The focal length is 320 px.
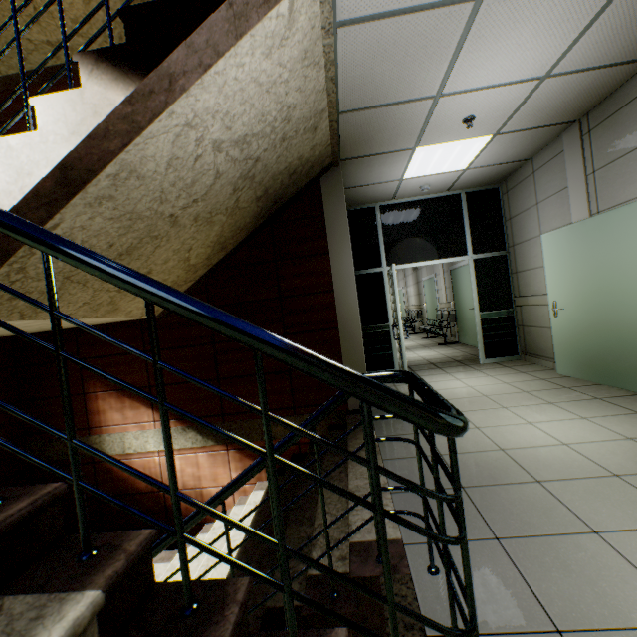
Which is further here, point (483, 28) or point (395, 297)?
point (395, 297)

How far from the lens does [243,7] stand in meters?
1.65

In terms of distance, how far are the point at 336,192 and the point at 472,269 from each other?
129 inches

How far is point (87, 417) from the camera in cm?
459

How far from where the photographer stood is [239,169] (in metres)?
2.80

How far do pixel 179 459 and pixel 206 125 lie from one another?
13.8ft

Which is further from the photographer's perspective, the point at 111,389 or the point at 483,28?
the point at 111,389

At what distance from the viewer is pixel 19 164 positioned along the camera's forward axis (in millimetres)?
1678

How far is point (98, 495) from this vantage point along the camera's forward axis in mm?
919

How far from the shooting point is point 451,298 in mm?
9312

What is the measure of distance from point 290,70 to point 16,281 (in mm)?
2350

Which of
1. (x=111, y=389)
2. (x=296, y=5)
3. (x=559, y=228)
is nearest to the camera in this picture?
(x=296, y=5)

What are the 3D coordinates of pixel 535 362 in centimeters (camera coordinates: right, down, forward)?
(374, 76, 547)

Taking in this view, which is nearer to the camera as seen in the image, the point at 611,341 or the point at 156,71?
the point at 156,71

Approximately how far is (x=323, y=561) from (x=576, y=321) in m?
4.26

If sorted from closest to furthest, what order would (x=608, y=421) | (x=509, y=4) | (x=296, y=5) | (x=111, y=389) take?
(x=296, y=5)
(x=509, y=4)
(x=608, y=421)
(x=111, y=389)

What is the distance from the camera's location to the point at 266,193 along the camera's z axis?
3.51 m

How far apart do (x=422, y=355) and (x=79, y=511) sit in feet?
24.7

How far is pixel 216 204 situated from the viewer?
9.87ft

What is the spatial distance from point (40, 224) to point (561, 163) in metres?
5.73

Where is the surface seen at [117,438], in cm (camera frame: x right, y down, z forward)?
(-285, 170, 452)

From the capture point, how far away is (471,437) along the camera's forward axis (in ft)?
9.75

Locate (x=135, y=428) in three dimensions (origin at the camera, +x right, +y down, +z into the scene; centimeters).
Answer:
(-260, 156, 453)
